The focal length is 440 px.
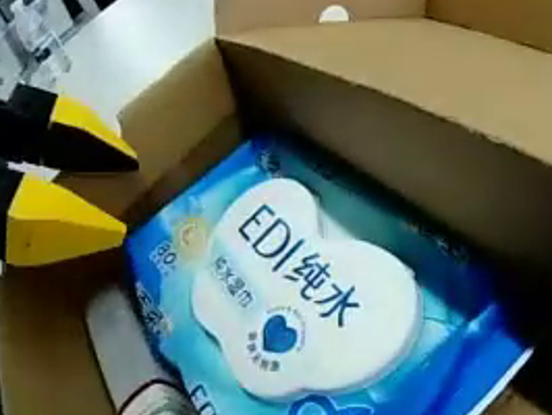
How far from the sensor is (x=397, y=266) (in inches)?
5.61

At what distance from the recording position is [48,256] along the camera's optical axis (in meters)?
0.15

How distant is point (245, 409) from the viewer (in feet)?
0.47

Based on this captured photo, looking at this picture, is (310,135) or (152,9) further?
(152,9)

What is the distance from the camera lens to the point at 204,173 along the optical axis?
0.764 ft

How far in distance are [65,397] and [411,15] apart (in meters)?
0.29

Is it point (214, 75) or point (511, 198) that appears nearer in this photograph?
point (511, 198)

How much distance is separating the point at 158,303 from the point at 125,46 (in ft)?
2.06

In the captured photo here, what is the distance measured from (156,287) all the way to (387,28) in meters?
0.18

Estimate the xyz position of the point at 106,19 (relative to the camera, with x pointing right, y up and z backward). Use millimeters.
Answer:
(-501, 505, -1081)

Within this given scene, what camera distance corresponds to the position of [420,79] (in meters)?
0.13

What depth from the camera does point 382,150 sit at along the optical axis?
0.14 metres

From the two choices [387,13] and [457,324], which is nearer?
[457,324]

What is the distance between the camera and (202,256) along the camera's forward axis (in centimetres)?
20.0

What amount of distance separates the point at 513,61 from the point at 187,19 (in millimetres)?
557

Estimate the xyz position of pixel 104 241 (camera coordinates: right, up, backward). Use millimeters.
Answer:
(-67, -12, -160)

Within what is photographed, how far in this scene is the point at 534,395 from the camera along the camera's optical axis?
4.68 inches

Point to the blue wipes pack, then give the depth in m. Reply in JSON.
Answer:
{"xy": [312, 308], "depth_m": 0.149}
